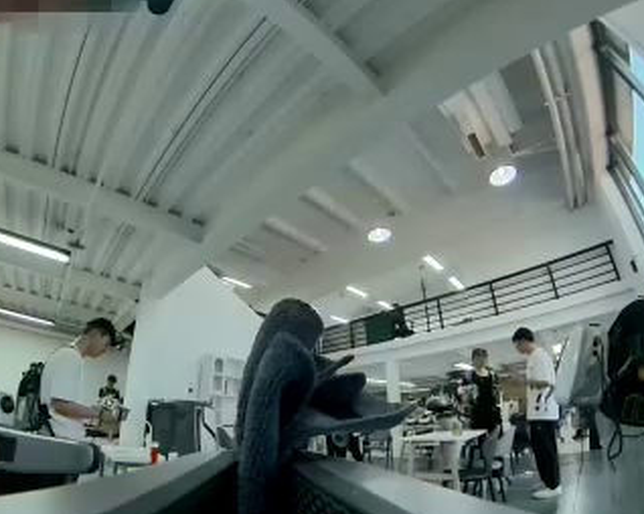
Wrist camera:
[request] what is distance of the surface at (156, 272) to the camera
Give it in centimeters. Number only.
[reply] 339.9
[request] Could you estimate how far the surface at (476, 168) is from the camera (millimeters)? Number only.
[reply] 6686
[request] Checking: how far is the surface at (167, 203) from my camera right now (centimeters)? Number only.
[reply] 243.8
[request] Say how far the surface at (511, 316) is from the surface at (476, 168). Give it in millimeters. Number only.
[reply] 3254
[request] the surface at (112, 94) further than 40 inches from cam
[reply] yes
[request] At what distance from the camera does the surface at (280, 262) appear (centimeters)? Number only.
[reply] 1016.5
